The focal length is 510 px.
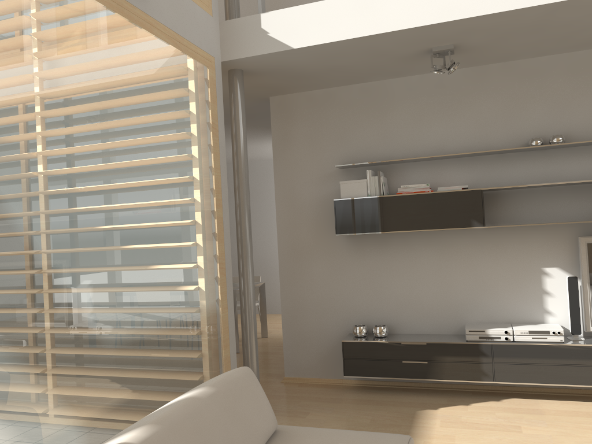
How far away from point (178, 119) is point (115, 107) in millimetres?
616

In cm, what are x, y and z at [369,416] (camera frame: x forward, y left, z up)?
(381, -54, -145)

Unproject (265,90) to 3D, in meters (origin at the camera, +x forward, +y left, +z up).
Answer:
(4.66, 0.28, 1.19)

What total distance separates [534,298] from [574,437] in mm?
1169

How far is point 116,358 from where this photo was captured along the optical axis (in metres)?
2.54

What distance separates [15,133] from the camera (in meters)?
2.05

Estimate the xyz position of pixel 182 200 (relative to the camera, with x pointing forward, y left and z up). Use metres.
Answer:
(3.20, 0.71, 0.14)

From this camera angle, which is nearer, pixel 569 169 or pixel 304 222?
pixel 569 169

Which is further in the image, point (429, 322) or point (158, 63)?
point (429, 322)

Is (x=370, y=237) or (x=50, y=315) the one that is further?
(x=370, y=237)

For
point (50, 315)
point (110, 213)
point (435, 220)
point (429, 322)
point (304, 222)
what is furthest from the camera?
point (304, 222)

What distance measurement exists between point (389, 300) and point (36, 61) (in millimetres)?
3331

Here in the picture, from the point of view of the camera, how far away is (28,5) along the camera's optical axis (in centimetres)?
215

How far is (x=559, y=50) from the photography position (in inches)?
158

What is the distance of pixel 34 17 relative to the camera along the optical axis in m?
2.17

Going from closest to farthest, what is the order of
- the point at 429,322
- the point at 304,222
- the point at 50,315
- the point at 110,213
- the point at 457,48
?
1. the point at 50,315
2. the point at 110,213
3. the point at 457,48
4. the point at 429,322
5. the point at 304,222

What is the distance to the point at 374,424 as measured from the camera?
144 inches

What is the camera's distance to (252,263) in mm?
4007

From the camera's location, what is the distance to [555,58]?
4096mm

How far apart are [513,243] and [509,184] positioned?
0.48 meters

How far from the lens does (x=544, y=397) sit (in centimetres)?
401

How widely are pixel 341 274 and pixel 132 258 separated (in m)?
2.35

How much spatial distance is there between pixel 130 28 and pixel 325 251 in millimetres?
2603
